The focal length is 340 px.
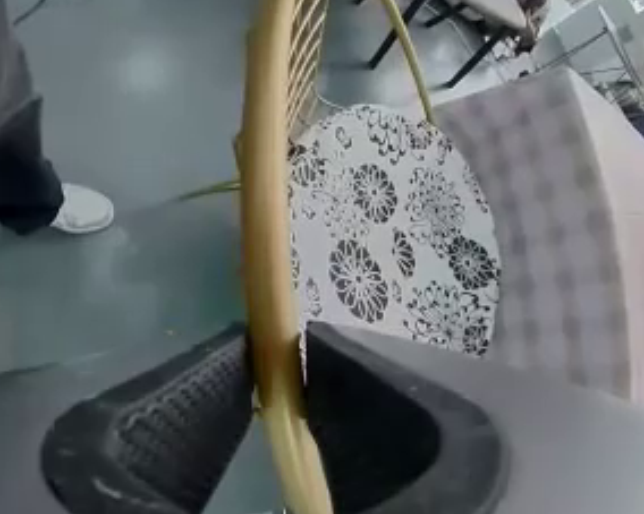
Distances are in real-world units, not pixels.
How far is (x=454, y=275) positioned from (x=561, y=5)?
169.56 inches

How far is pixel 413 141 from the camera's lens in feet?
1.60

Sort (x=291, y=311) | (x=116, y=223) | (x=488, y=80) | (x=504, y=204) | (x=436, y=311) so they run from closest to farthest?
(x=291, y=311) < (x=436, y=311) < (x=504, y=204) < (x=116, y=223) < (x=488, y=80)

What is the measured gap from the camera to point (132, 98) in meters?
0.72

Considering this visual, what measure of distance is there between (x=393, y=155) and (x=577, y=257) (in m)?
0.34

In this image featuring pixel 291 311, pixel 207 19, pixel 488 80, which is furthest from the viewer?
pixel 488 80

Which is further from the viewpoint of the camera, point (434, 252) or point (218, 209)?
point (218, 209)

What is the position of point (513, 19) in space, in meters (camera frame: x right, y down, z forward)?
(0.702, -0.769, 0.929)

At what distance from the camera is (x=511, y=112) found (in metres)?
0.58

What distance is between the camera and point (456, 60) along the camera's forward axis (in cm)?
146.4

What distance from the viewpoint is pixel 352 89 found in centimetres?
110.2

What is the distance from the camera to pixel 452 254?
523 mm

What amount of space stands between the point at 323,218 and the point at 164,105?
64.0cm

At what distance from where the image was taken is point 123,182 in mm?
717

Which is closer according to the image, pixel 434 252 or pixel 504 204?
pixel 434 252

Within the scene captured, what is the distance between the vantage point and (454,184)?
0.53 meters

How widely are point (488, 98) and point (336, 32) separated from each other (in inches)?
29.84

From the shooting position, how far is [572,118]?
0.49 m

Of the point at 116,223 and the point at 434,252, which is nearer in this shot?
the point at 434,252

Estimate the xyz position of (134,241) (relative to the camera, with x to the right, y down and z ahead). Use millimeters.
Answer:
(-430, -19, 733)

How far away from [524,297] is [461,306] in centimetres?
15.6

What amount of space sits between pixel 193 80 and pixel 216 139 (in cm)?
18.9

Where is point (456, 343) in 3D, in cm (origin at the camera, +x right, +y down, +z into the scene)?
(18.6, 12.4, 48.3)
